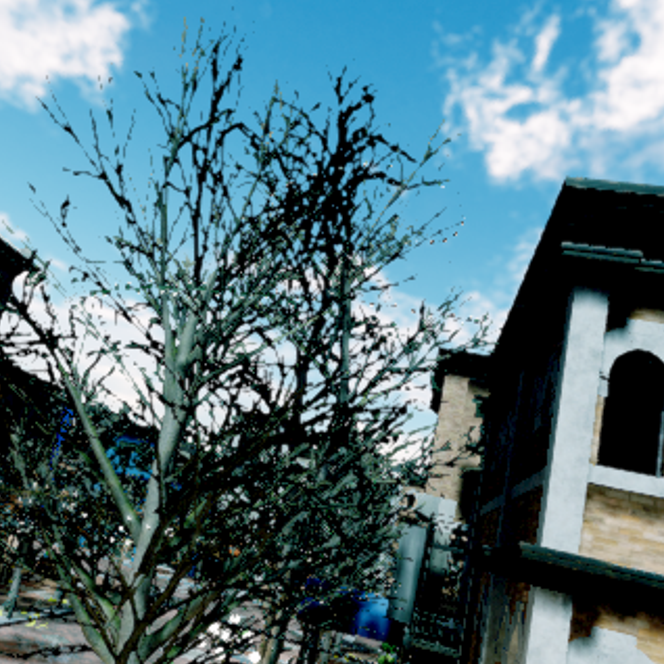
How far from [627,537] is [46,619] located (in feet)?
88.8

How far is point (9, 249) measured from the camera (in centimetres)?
2663

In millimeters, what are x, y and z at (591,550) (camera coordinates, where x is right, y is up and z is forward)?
(2248, -1932, 6040)

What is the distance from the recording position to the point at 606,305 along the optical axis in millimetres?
6547

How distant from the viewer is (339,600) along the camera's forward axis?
73.0 ft

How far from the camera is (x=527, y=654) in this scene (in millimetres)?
5684

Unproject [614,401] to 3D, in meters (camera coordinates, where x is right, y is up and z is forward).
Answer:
(2.64, -0.68, 6.59)

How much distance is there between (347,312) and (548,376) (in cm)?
835

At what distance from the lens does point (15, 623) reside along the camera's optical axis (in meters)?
24.3

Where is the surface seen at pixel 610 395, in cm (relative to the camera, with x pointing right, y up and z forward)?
(261, -62, 661)

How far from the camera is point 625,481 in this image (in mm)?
6113

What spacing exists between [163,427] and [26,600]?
90.3 ft

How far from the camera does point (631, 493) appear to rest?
615cm

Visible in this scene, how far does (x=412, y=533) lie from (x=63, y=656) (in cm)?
1261

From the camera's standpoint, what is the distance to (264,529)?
475 centimetres

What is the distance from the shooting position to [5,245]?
26276 millimetres
